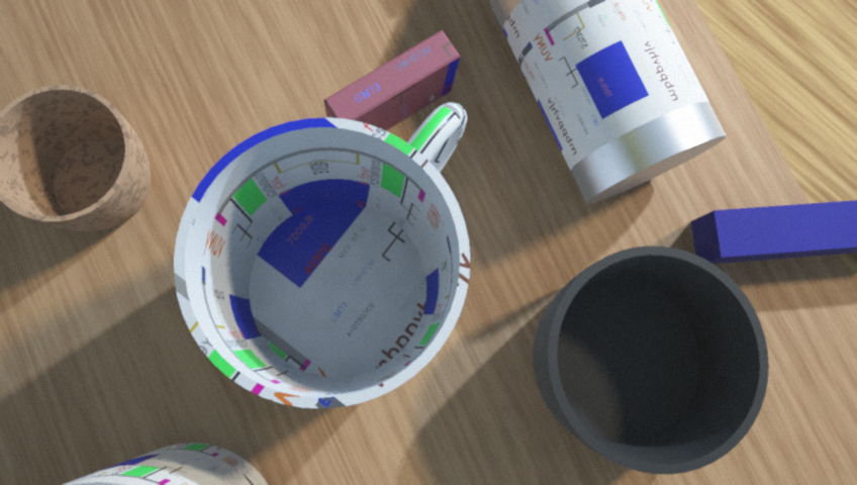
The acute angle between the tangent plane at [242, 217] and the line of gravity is 3 deg.
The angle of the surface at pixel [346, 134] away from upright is 0 deg.
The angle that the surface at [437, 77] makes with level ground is 90 deg.
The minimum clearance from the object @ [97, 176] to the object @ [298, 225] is 4.2 cm.
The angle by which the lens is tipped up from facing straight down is 11 deg.
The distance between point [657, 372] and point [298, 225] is 16.5 cm.
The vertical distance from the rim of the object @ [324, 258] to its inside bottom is 8.4 cm.
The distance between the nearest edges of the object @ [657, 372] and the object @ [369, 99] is 9.7 cm.
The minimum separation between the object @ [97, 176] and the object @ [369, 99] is 7.3 cm.
